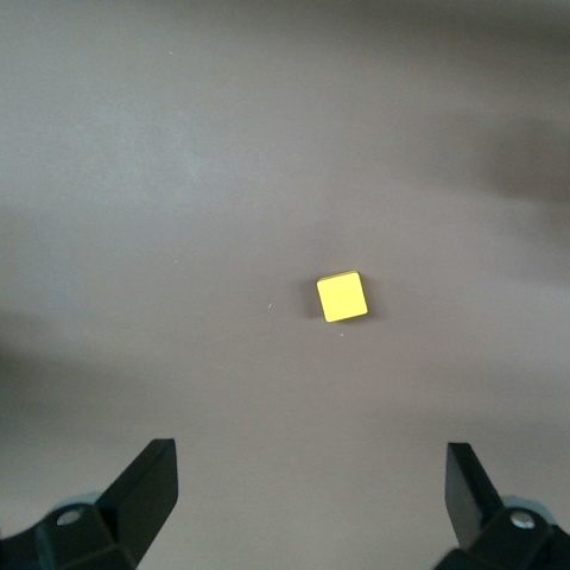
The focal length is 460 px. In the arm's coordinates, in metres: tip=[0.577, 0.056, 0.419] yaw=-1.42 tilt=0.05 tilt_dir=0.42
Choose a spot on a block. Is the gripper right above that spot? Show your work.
Block: at (343, 297)
Spot straight below the gripper: (338, 316)
Error right in the image ≈ 0.006 m
Error up in the image ≈ 0.023 m
Image right, in the arm's axes = (cos(yaw), sin(yaw)) = (cos(-1.42), sin(-1.42)) = (0.150, -0.989)
Image up, in the arm's axes = (-sin(yaw), cos(yaw)) = (0.989, 0.150)
Move = error right * image right + error up * image up = 0.006 * (0.150, -0.989) + 0.023 * (0.989, 0.150) = (0.024, -0.002) m
New position = tip + move = (0.577, 0.056) + (0.024, -0.002) = (0.601, 0.054) m
Distance to move = sqrt(0.024^2 + (-0.002)^2) = 0.024 m
Lined up (within 0.02 m)? 0.024 >= 0.02, so no
